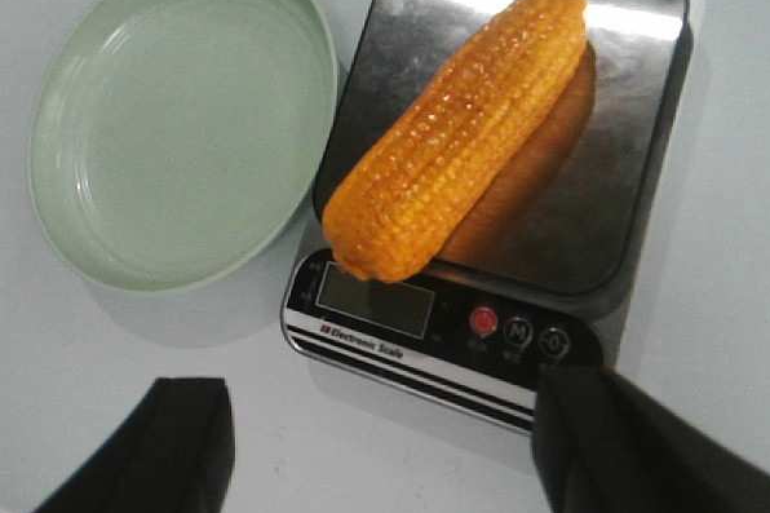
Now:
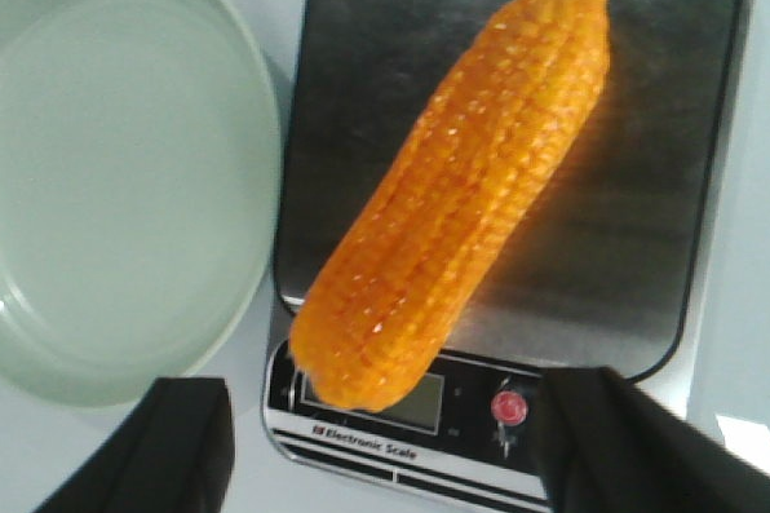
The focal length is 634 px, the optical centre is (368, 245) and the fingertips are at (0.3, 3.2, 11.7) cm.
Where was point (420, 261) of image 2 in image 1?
[433, 157]
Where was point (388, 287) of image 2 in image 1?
[406, 174]
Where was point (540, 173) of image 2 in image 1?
[527, 110]
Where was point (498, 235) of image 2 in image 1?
[491, 149]
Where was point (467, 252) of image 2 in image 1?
[468, 154]
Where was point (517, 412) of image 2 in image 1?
[489, 324]
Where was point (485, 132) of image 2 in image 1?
[491, 72]
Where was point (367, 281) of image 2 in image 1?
[391, 168]
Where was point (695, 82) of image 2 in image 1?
[648, 77]
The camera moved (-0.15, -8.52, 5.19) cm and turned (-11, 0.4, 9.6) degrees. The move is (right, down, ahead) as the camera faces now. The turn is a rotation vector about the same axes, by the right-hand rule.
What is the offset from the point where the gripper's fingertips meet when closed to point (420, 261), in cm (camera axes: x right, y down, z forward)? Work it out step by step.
In image 1: (433, 157)
Lens distortion: small
Corrected for the turn = (433, 157) rotated by (11, -0.4, -9.6) degrees = (405, 19)
Disparity in y = 19 − 261 = -242 px
Pixels from centre = 19 − 245 = -226 px
Depth = (focal length × move down − pixels from centre × move ahead) / disparity = (634 × (-8.52) − (-226) × 5.19) / (-242) = (-5401.68 − (-1172.94)) / (-242) = -4228.74 / (-242) = 17.5 cm
Right of the camera = (x − centre x) × depth / focal length = (420 − 368) × 17.5 / 634 = 1.4 cm
Down from the camera = (y − centre y) × depth / focal length = (261 − 245) × 17.5 / 634 = 0.4 cm
Offset = (right, down, depth) − fingertips = (1.4, 0.4, 17.5) − (0.3, 3.2, 11.7) = (1.1, -2.8, 5.8) cm
Would closing now pinch that exact spot? no
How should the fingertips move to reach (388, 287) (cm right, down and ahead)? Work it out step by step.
In image 1: (406, 174)
Lens distortion: small
Corrected for the turn = (406, 174) rotated by (11, -0.4, -9.6) degrees = (380, 42)
Disparity in y = 42 − 287 = -245 px
Pixels from centre = 42 − 245 = -203 px
Depth = (focal length × move down − pixels from centre × move ahead) / disparity = (634 × (-8.52) − (-203) × 5.19) / (-245) = (-5401.68 − (-1053.57)) / (-245) = -4348.11 / (-245) = 17.7 cm
Right of the camera = (x − centre x) × depth / focal length = (388 − 368) × 17.7 / 634 = 0.6 cm
Down from the camera = (y − centre y) × depth / focal length = (287 − 245) × 17.7 / 634 = 1.2 cm
Offset = (right, down, depth) − fingertips = (0.6, 1.2, 17.7) − (0.3, 3.2, 11.7) = (0.3, -2.0, 6.0) cm
Would closing now pinch that exact spot? no
